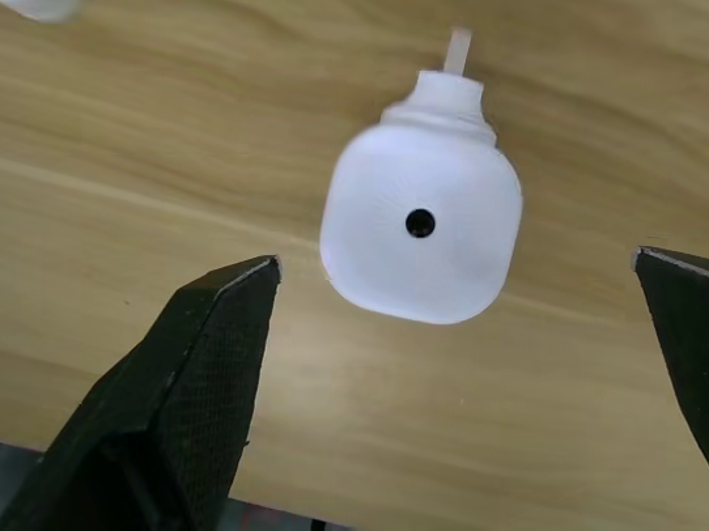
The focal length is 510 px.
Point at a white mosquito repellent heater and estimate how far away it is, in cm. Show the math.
Pixel: (425, 200)
Edge pixels: (343, 153), (521, 194)
Apparent size = √((521 − 343)² + (194 − 153)²) = 183 px
True size ≈ 5.2 cm
Distance = focal length × true size ÷ apparent size = 510 × 5.2 ÷ 183 = 14.5 cm
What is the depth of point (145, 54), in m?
0.18
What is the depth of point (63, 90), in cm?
18.2
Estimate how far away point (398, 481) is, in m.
0.19
